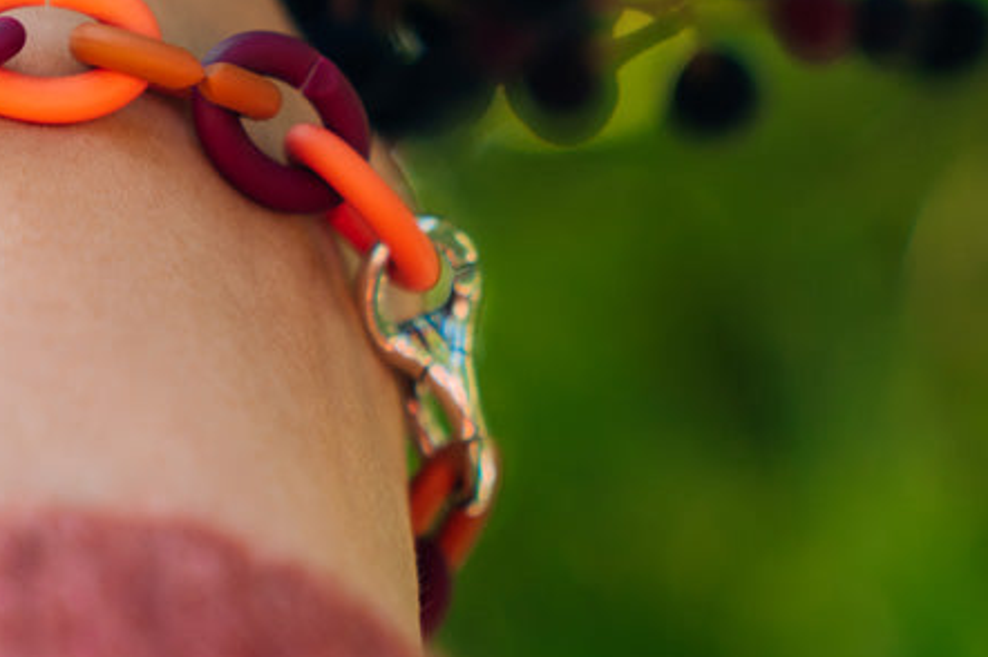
### How far off is the bracelet at [88, 97] from the metal clasp at [439, 358]?
1.8 inches.

### Quick one: point [459, 45] nearer the lens than the bracelet at [88, 97]?
Nope.

### The metal clasp at [439, 358] is how far from the camera?
13.7 inches.

### If I'm looking through this camera, how far away is point [43, 575]?
11.1 inches.

### point [276, 231] further from lens than point [59, 530]
Yep.

### What distance is there between point [59, 530] and point [459, 45]?
6.3 inches.

